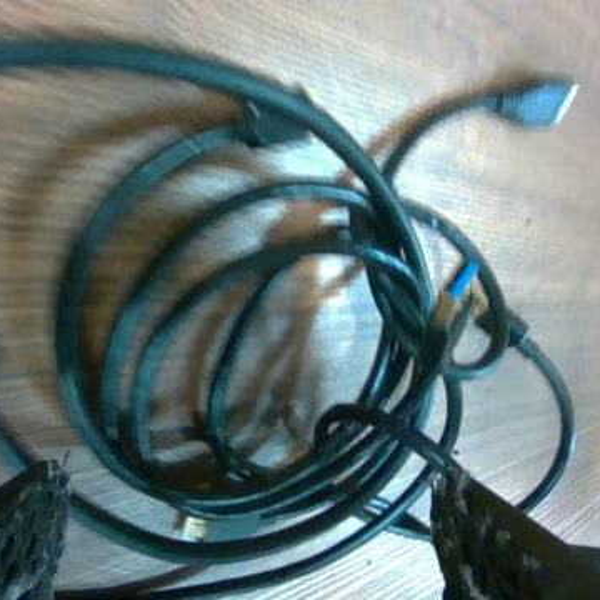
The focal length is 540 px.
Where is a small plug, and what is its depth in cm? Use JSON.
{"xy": [532, 105], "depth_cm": 23.9}
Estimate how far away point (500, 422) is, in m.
0.334
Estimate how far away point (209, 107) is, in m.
0.138
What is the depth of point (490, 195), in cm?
24.3
